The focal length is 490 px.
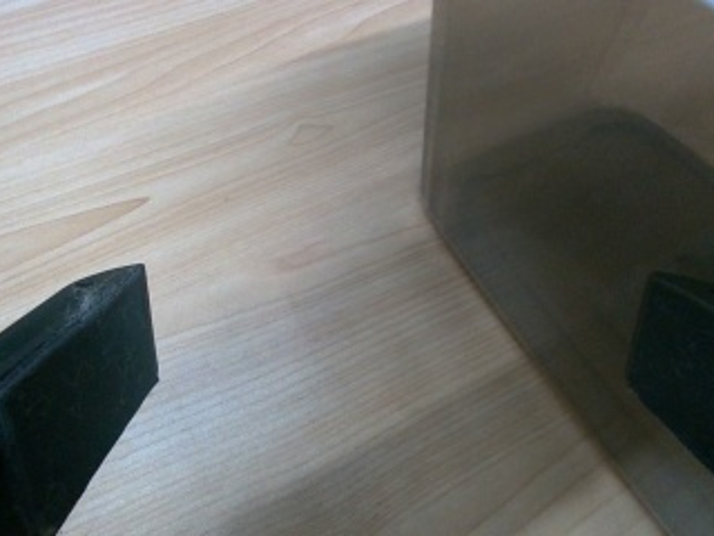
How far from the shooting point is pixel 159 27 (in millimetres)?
253

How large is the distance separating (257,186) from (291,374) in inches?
3.21

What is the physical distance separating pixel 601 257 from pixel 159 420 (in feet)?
0.429

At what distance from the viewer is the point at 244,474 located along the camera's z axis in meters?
0.142

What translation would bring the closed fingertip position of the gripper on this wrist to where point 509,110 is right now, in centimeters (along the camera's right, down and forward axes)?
(2.5, -4.1, -1.2)

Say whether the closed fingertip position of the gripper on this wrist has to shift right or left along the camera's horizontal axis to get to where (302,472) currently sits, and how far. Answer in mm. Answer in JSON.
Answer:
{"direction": "left", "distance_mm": 23}

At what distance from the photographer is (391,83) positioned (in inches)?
9.19

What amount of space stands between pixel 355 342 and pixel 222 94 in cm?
13.9

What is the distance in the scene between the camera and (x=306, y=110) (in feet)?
0.731

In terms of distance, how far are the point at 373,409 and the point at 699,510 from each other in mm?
84

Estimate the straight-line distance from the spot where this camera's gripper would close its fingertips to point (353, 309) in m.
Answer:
0.058

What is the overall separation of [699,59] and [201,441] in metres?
0.147

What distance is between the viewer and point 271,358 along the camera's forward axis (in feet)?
0.526

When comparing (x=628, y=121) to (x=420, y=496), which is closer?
(x=628, y=121)

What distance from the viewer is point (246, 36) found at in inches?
9.86

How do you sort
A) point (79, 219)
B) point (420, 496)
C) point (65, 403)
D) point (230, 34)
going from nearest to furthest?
point (65, 403) < point (420, 496) < point (79, 219) < point (230, 34)

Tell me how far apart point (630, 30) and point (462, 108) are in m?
0.054

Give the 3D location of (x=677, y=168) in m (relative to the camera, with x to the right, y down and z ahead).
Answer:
(0.047, -0.015, 0.072)

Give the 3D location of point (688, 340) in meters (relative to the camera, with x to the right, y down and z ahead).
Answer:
(0.047, 0.010, 0.069)

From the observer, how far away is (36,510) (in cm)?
6.1

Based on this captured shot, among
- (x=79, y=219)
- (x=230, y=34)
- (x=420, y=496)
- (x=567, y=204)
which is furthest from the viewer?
(x=230, y=34)

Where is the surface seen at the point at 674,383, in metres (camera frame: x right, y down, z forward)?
(0.047, 0.017, 0.073)

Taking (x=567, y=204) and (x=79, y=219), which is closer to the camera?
(x=567, y=204)

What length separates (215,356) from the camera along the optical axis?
160mm

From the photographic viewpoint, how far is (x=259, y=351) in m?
0.161

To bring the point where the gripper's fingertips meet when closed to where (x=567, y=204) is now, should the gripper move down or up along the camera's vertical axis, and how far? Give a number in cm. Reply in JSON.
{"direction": "up", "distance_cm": 2.0}

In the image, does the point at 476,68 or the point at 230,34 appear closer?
the point at 476,68
